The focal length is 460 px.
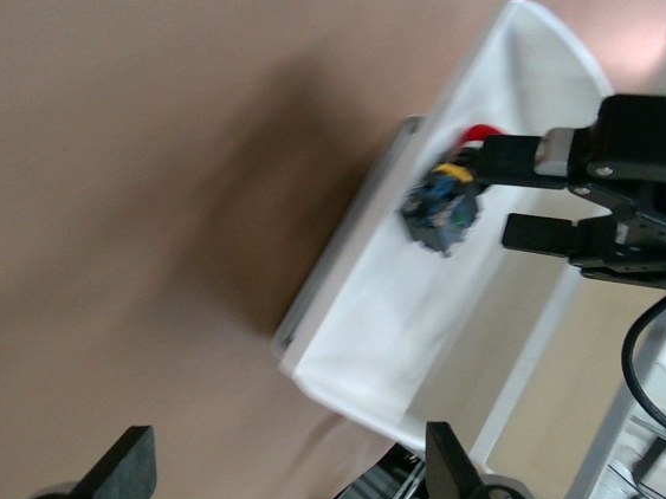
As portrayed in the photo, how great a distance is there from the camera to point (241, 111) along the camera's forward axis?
1.108 ft

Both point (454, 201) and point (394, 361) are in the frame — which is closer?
point (454, 201)

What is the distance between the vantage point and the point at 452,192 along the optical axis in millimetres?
271

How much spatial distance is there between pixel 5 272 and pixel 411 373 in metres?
0.29

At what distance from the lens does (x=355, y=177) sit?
1.528 ft

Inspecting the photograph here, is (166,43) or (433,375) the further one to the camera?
(433,375)

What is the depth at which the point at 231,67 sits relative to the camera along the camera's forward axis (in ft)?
1.04

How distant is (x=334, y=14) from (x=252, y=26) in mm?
82

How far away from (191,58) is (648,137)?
10.14 inches

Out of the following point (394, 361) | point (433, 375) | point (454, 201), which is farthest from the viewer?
point (433, 375)

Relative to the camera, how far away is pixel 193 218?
341 millimetres

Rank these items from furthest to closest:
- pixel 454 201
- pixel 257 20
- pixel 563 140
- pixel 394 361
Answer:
pixel 394 361
pixel 257 20
pixel 454 201
pixel 563 140

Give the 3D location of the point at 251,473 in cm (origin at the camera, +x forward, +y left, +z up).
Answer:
(52.9, 9.6, -26.4)

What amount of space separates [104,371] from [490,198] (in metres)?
0.33

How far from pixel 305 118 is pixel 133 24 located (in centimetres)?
15.6

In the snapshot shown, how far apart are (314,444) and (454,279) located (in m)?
0.36

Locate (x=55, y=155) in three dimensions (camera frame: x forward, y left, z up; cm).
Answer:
(25.6, 15.8, 5.3)

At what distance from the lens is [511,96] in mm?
332

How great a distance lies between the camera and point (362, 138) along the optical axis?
0.45 m

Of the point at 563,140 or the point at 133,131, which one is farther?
the point at 133,131

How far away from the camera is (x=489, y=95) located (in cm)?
30.9

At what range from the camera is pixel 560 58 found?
1.040 ft

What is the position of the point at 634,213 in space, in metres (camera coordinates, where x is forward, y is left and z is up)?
(0.223, -0.145, 0.017)
